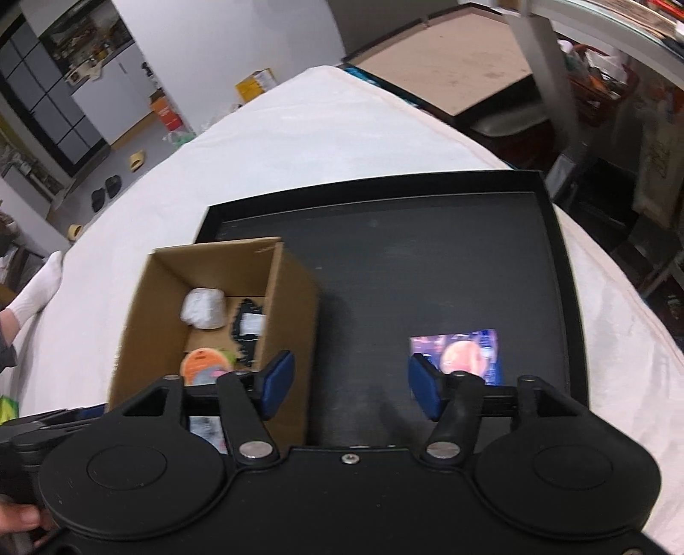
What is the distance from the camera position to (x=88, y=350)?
0.383 metres

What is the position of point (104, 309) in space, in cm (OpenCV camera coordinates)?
(-41.1, 4.7, 41.7)

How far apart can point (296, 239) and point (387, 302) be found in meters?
0.133

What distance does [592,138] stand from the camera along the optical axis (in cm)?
44.8

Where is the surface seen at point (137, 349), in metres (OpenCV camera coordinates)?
(-0.198, 0.063, 0.244)

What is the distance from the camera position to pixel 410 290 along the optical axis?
11.69 inches

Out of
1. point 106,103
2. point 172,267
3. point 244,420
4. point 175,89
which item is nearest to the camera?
point 244,420

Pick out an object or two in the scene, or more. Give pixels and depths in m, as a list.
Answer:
- small blue packet (455, 352): 0.241 m
- black tray (428, 265): 0.303 m

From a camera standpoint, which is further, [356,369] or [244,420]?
[356,369]

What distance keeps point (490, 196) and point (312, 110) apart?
0.356 meters

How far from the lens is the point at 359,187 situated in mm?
341

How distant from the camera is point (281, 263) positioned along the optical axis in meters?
0.230

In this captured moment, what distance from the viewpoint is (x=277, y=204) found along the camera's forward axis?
374 mm

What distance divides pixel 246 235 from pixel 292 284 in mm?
179

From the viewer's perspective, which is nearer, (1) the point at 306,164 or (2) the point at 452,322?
(2) the point at 452,322

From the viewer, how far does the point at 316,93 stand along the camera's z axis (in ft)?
1.738

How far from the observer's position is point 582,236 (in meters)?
0.267

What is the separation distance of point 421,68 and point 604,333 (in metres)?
0.550
